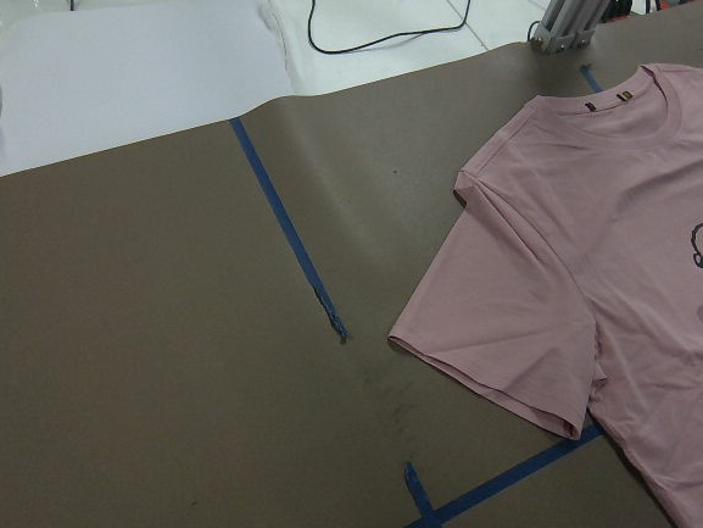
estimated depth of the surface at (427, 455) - 42cm
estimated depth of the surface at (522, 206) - 54cm
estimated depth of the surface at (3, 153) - 62cm
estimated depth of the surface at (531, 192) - 55cm
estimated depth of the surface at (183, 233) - 49cm
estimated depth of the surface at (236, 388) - 43cm
